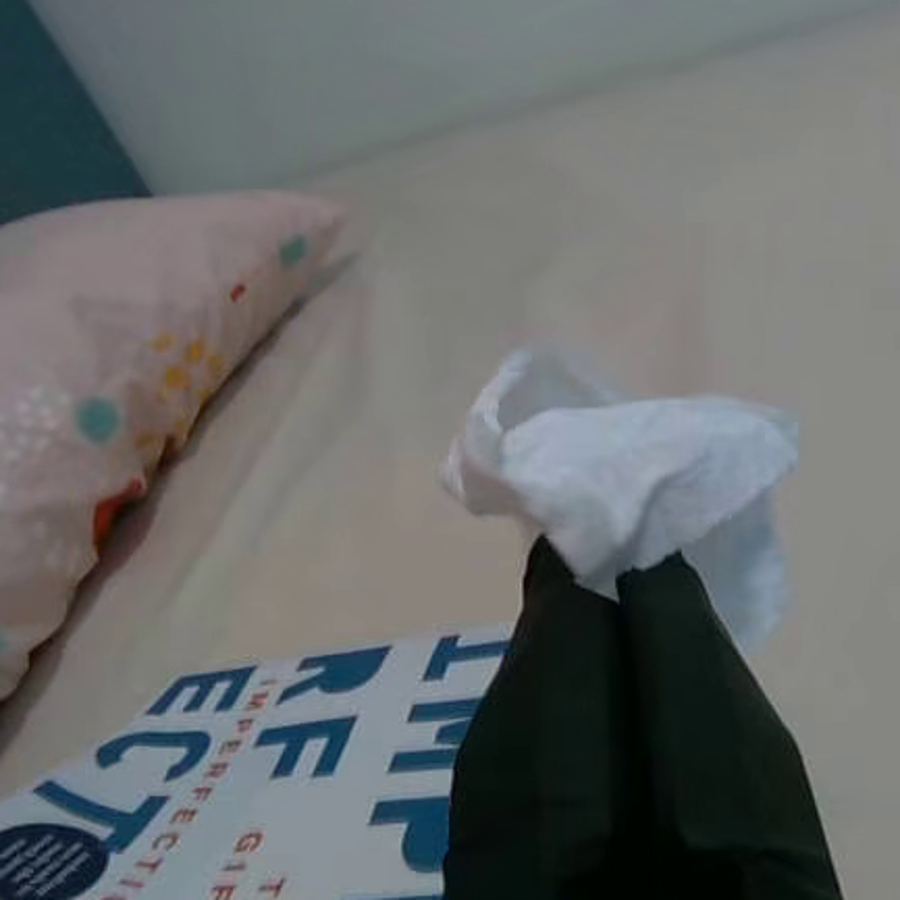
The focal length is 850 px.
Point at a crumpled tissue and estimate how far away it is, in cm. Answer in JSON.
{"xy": [626, 466], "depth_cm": 9.1}
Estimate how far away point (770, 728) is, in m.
0.07
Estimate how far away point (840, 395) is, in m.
0.34
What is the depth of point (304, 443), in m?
0.48
